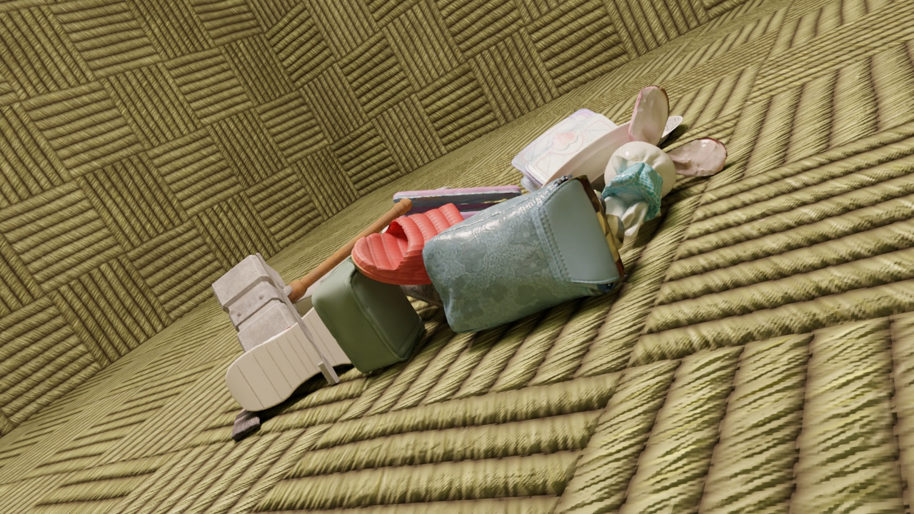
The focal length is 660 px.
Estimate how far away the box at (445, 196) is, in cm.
109.1
